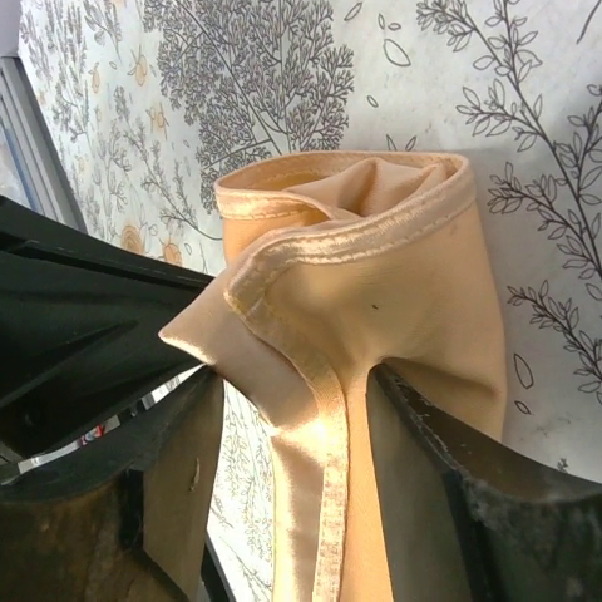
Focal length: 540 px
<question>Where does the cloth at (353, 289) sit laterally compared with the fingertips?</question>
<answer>right 1.4 cm</answer>
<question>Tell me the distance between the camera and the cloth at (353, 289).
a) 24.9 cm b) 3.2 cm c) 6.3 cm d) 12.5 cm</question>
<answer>d</answer>
